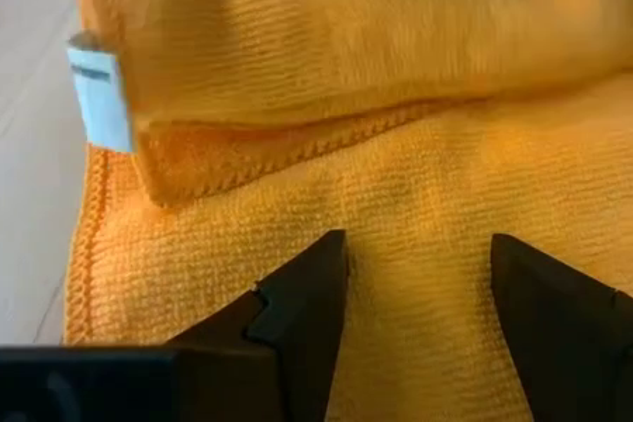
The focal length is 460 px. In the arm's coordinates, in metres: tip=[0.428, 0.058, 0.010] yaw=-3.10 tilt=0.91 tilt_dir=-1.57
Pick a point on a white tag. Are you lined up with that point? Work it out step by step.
White tag: at (96, 93)
Spot straight below the gripper: (420, 252)
Error right in the image ≈ -0.071 m
Error up in the image ≈ 0.023 m
Image right, in the arm's axes = (cos(yaw), sin(yaw)) = (cos(-3.10), sin(-3.10)) = (-0.999, -0.042)
Image up, in the arm's axes = (-sin(yaw), cos(yaw)) = (0.042, -0.999)
Move = error right * image right + error up * image up = -0.071 * (-0.999, -0.042) + 0.023 * (0.042, -0.999) = (0.072, -0.020) m
Target = tip + move = (0.428, 0.058) + (0.072, -0.020) = (0.500, 0.038) m
Length of the move = sqrt(0.072^2 + (-0.020)^2) = 0.075 m
Lined up (within 0.02 m)? 0.075 >= 0.02, so no
